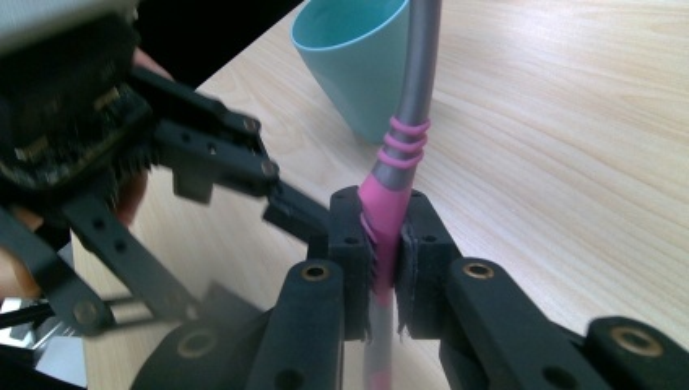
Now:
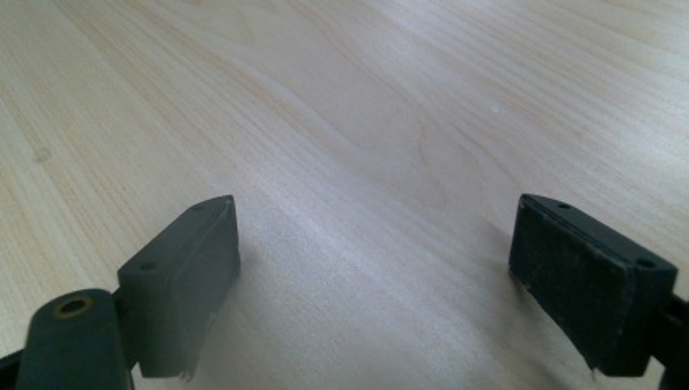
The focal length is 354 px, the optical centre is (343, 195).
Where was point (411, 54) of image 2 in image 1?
[551, 299]
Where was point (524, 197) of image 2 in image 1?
on the gripper
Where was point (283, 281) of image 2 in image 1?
out of view
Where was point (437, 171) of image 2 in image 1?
out of view
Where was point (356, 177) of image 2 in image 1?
out of view
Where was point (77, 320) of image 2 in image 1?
on the gripper
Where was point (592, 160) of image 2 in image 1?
out of view
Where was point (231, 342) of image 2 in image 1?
out of view
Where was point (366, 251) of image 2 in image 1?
out of view
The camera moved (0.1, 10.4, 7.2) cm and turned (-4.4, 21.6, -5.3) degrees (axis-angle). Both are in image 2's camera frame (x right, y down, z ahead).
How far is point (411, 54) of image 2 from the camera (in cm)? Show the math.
Same point in image 1: (551, 299)
Lens distortion: small
Corrected for the turn = (551, 299) rotated by (4.4, -21.6, 5.3) degrees = (389, 269)
Shift in y = 269 − 54 = 215 px
Pixels from centre = 269 − 195 = 74 px
Depth = (focal length × move down − pixels from centre × move ahead) ÷ shift = (354 × 10.4 − 74 × 7.2) ÷ 215 = (3681.6 − 532.8) ÷ 215 = 3148.8 ÷ 215 = 14.6 cm
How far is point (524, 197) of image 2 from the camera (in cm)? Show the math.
Same point in image 1: it moves with the camera, so can't triangulate
Estimated depth ≈ 8.6 cm
